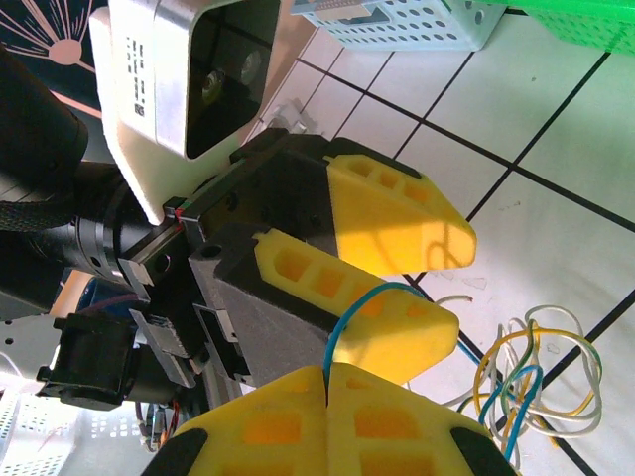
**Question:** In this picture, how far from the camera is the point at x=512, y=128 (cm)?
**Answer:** Seen from the camera, the point at x=512, y=128 lies at a depth of 26 cm.

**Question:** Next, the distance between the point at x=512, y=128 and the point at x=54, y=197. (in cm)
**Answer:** distance from the point at x=512, y=128 to the point at x=54, y=197 is roughly 26 cm

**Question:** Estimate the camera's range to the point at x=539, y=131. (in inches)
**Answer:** The point at x=539, y=131 appears at a camera distance of 10 in.

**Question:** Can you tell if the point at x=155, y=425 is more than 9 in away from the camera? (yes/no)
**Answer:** yes

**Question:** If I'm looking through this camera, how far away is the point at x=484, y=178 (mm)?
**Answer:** Relative to the camera, the point at x=484, y=178 sits at a depth of 262 mm.

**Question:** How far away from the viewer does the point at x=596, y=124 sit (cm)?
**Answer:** The distance between the lens and the point at x=596, y=124 is 22 cm.

